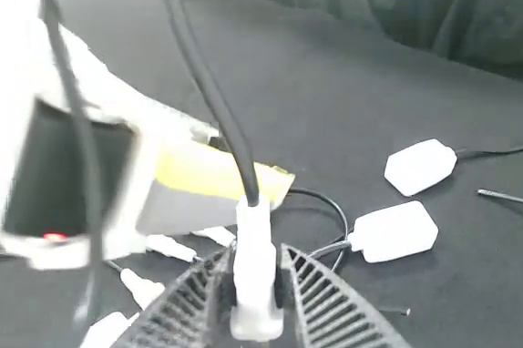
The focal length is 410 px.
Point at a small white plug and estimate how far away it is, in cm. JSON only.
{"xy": [387, 234], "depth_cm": 27.1}
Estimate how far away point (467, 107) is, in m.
0.38
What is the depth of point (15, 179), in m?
0.11
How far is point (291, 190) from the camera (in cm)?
32.0
